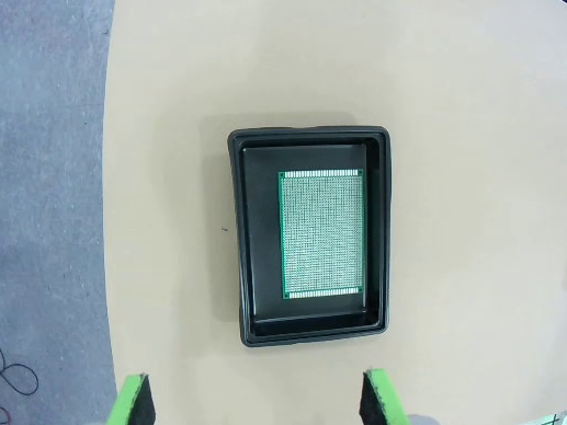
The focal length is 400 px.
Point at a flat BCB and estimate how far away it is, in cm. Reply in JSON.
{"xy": [321, 233], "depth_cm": 36.0}
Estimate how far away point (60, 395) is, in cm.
132.2
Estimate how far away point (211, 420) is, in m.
0.40
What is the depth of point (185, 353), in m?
0.38
